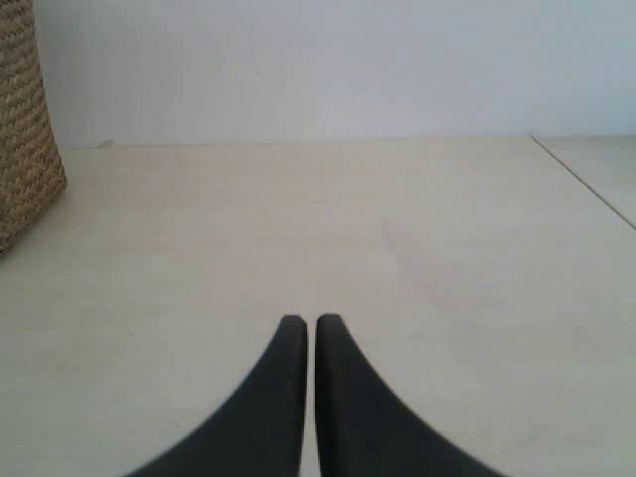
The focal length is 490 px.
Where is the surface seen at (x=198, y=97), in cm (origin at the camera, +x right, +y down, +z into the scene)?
(-15.1, -15.3, 62.9)

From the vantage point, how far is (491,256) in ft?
1.440

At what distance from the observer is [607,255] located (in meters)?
0.438

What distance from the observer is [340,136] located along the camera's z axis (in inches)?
26.20

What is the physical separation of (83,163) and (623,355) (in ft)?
1.961

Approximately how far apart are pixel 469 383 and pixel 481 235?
0.183m

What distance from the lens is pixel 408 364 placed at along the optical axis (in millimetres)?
335

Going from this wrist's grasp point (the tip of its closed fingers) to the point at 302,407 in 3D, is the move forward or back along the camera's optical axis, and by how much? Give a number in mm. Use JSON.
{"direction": "back", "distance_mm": 44}

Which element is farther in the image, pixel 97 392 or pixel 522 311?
pixel 522 311

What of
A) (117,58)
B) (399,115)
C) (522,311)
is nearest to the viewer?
(522,311)

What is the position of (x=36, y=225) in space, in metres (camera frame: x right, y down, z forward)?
(-0.281, 0.008, 0.495)

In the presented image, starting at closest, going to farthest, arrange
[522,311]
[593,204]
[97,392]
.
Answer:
[97,392], [522,311], [593,204]

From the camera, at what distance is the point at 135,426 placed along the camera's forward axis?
0.297m

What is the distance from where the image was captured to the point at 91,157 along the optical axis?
634 millimetres

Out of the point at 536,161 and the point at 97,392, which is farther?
the point at 536,161

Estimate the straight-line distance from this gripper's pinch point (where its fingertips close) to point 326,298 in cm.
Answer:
27.6

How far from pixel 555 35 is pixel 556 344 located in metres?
0.419

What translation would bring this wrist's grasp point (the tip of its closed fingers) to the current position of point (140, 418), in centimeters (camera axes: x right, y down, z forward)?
(-10.7, 9.1, 18.2)

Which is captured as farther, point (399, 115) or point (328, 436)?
point (399, 115)

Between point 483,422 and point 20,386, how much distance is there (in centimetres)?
29.6

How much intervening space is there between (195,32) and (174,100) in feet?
0.300

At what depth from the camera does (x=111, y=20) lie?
1.885 ft

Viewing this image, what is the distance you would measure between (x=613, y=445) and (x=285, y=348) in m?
0.276

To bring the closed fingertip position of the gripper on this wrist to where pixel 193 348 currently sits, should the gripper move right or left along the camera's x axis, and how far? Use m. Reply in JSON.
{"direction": "left", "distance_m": 0.087}

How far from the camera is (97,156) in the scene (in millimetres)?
637

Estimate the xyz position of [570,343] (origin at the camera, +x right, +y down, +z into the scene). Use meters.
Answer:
(0.180, 0.089, 0.350)

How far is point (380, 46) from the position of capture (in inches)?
23.64
